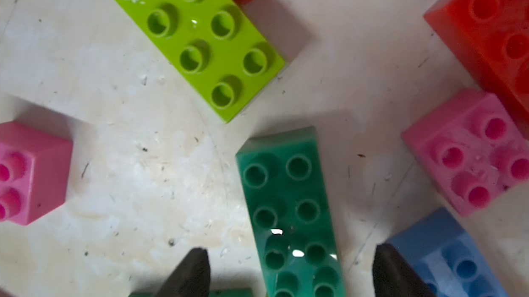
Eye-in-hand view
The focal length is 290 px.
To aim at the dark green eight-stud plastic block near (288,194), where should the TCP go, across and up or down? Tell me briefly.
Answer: Move the gripper 0.000 m to the left and 0.015 m up.
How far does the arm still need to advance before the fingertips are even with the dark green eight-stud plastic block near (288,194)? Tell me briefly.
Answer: Close to 0.018 m.
